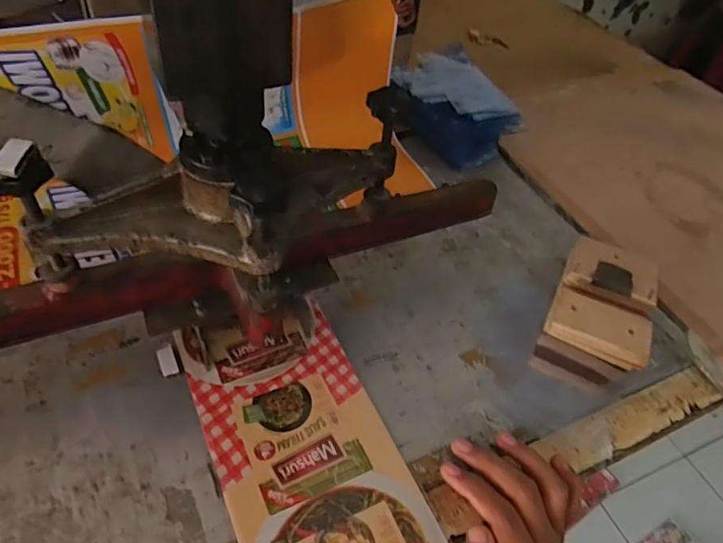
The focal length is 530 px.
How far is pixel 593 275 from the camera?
49.2 centimetres

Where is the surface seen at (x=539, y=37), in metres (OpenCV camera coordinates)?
(0.313, -0.415, 0.934)

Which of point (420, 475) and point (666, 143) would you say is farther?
point (666, 143)

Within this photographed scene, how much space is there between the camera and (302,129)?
64.6 centimetres

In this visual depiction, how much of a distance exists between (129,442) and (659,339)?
1.496ft

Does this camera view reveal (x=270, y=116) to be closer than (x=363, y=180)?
No

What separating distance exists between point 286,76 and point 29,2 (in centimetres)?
62.9

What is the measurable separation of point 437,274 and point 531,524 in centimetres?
23.3

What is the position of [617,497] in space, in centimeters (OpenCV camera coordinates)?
(63.7, 56.1, 135.5)

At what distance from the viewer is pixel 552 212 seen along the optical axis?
2.000ft

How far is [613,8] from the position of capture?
2.355m

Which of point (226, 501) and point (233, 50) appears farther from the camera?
point (226, 501)

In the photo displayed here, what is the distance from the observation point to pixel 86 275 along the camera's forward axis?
364 millimetres

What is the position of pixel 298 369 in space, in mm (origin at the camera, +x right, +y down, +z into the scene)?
(-52, 78, 432)

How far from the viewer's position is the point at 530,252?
561 mm

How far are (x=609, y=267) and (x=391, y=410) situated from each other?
250 millimetres

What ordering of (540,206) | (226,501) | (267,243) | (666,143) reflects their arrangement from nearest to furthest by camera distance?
(267,243), (226,501), (540,206), (666,143)

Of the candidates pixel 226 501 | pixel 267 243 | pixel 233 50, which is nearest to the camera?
pixel 233 50

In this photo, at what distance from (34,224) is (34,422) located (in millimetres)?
156

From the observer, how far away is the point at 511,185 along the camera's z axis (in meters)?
0.635

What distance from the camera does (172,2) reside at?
0.799 ft

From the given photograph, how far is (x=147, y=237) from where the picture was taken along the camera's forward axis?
331 mm

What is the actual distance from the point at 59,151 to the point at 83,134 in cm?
2.1
